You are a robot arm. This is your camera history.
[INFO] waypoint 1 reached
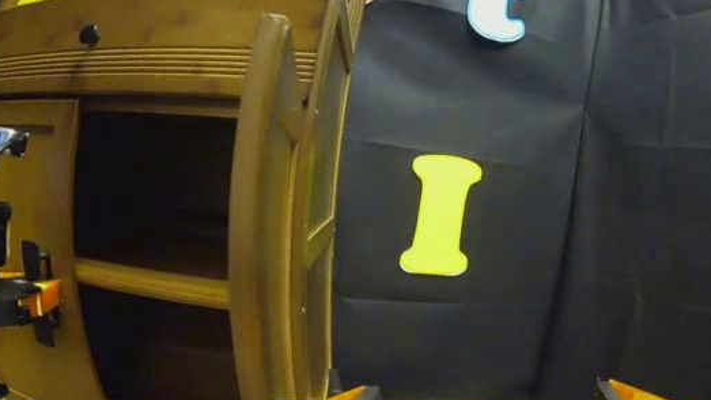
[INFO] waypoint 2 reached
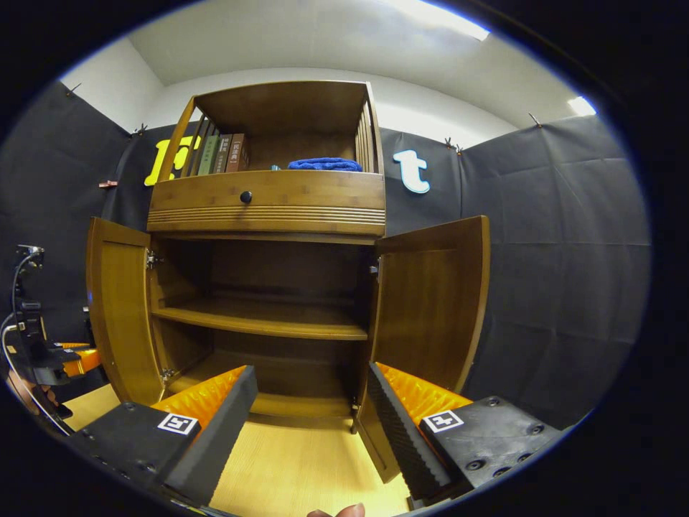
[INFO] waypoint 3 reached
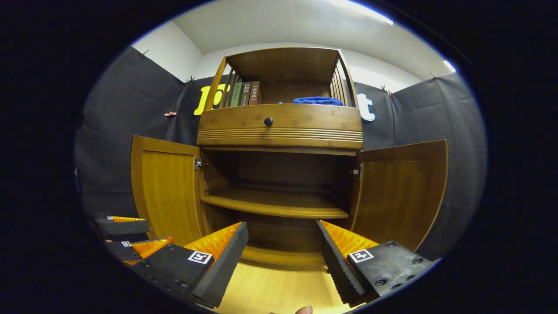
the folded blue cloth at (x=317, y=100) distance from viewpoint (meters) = 0.467
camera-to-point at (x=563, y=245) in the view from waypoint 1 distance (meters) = 1.027
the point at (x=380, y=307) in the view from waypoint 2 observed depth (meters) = 0.434
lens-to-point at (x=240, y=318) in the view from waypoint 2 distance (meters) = 0.495
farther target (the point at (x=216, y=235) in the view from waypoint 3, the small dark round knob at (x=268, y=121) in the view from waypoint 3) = small dark round knob at (x=268, y=121) in the view from waypoint 3
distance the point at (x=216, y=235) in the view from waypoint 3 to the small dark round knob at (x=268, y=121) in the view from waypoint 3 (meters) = 0.342
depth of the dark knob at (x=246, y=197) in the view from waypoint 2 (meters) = 0.403
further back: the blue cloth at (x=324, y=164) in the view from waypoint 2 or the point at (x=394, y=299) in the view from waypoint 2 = blue cloth at (x=324, y=164) in the view from waypoint 2
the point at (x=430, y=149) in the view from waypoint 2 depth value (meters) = 1.125
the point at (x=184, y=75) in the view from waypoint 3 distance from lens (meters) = 0.847
